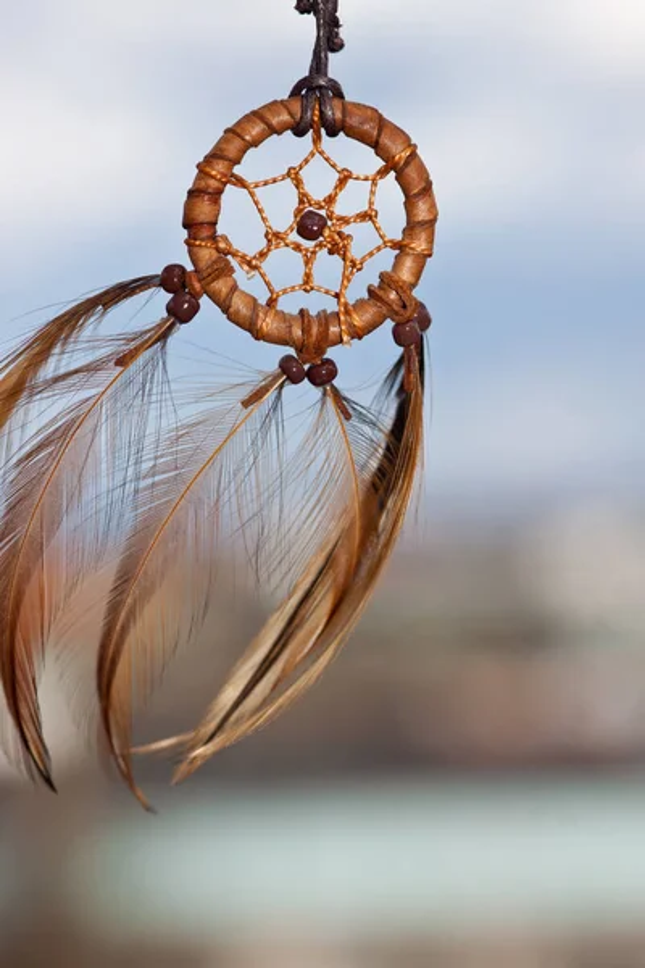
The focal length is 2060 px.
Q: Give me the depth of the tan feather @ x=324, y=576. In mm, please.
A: 411mm
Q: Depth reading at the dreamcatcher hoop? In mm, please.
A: 399mm
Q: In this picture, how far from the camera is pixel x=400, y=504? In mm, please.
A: 412mm
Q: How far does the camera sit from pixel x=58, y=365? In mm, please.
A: 417mm
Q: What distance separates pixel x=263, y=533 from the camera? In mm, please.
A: 411mm
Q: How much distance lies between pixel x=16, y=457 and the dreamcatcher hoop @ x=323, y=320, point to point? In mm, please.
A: 70mm
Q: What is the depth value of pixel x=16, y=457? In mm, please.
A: 419mm
